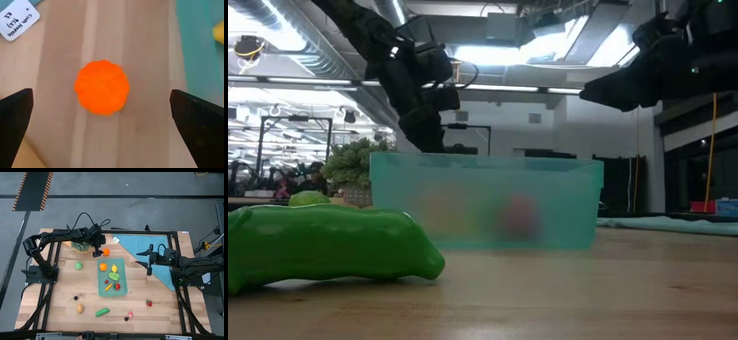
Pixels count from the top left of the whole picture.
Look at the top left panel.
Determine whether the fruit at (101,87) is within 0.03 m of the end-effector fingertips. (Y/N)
N.

